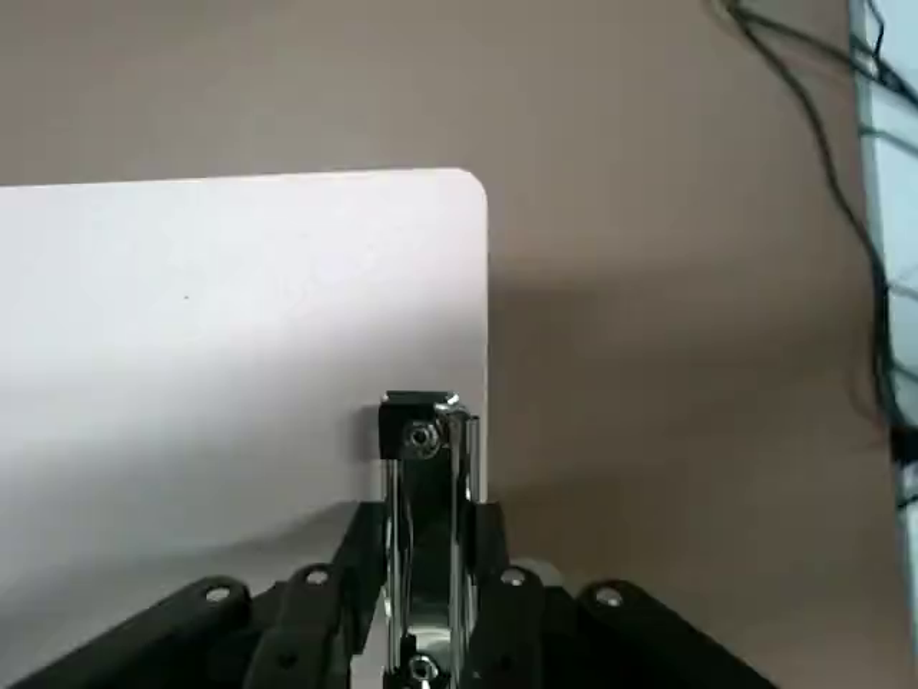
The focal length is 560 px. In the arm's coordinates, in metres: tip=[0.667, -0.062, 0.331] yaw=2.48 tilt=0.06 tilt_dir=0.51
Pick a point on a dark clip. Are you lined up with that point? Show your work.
Dark clip: pixel (425, 429)
Spot straight below the gripper: (432, 533)
Error right in the picture ≈ -0.002 m
Error up in the picture ≈ 0.030 m
Picture right, in the arm's axes = (cos(yaw), sin(yaw)) = (cos(2.48), sin(2.48)) = (-0.789, 0.614)
Picture up, in the arm's axes = (-sin(yaw), cos(yaw)) = (-0.614, -0.789)
Move = error right × picture right + error up × picture up = -0.002 × (-0.789, 0.614) + 0.030 × (-0.614, -0.789) = (-0.017, -0.025) m
Target = tip + move = (0.667, -0.062) + (-0.017, -0.025) = (0.650, -0.087) m
Length of the move = √((-0.017)² + (-0.025)²) = 0.030 m
Lined up (within 0.02 m)? 0.030 ≥ 0.02, so no
